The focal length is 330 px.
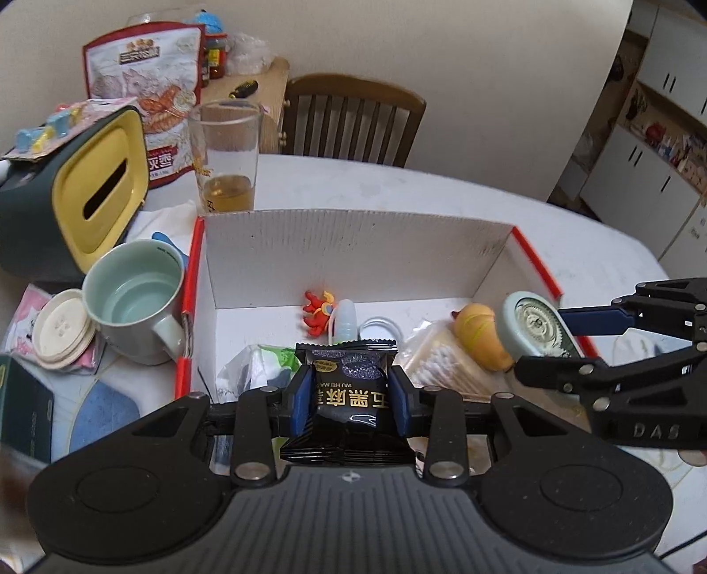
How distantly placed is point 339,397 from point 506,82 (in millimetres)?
1304

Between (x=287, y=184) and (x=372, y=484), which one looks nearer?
(x=372, y=484)

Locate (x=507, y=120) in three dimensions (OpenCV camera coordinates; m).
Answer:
(0.624, -0.686, 1.074)

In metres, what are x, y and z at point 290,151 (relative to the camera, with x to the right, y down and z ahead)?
(-0.196, -0.477, 1.024)

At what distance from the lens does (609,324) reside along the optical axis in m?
0.16

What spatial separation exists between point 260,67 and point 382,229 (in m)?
0.84

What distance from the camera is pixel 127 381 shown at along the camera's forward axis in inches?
8.88

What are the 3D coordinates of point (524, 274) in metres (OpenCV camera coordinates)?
(0.160, -0.018, 0.273)

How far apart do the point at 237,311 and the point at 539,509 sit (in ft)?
0.94

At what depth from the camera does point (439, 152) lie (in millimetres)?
1176

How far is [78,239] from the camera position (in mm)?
221

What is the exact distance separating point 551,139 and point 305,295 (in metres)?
1.42

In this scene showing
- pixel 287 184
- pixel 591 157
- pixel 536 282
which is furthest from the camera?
pixel 591 157

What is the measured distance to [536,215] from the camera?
548 mm

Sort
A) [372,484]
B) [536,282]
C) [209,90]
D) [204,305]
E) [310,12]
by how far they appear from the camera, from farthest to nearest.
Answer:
[310,12] > [209,90] > [536,282] > [204,305] > [372,484]

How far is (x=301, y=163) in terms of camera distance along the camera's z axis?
0.49 meters

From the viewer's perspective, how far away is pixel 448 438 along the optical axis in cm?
7.2

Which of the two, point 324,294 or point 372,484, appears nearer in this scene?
point 372,484

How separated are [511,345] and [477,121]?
120.8 cm

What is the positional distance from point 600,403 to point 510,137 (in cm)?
136.0

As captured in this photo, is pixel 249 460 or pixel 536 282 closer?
pixel 249 460

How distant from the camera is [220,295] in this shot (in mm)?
276

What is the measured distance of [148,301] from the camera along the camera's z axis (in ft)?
0.83
